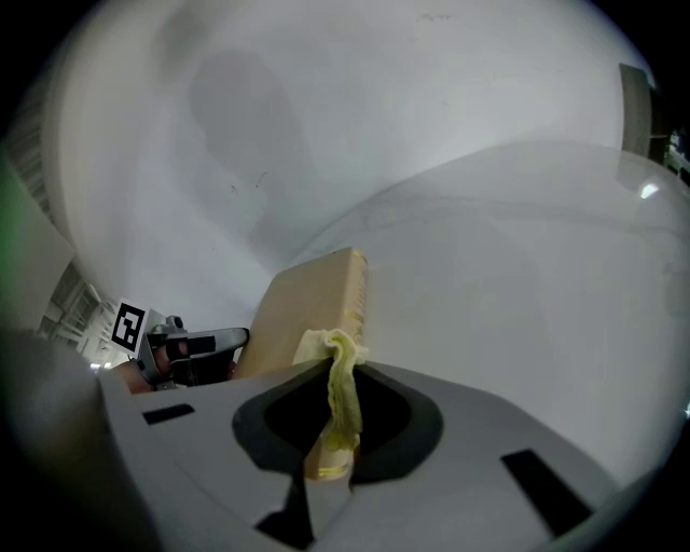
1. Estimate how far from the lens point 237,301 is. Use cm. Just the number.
69.5
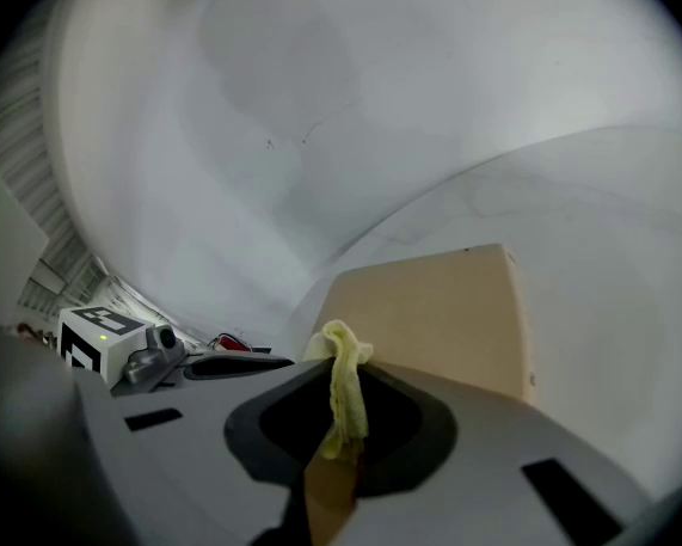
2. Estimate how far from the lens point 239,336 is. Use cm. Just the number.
133.6
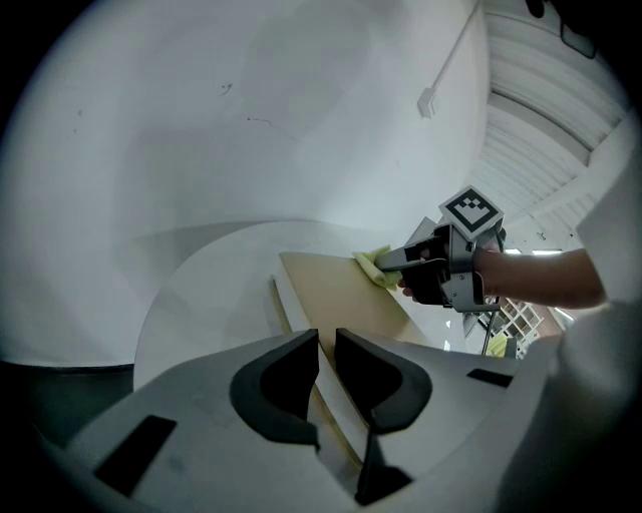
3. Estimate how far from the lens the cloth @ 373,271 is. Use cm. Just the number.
22.9
